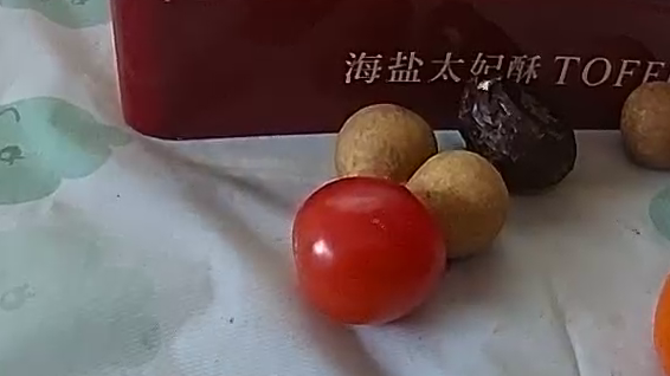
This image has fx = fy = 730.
- If the dark wrinkled fruit seen at [506, 123] slides right in the image, does the sideways gap between it and the red tomato seen at [368, 246] get smaller?
A. yes B. no
- B
- Would moving the red tomato seen at [368, 246] a bit to the left, as the camera sees it, bring it sideways closer to the dark wrinkled fruit seen at [506, 123]?
A. yes B. no
- B
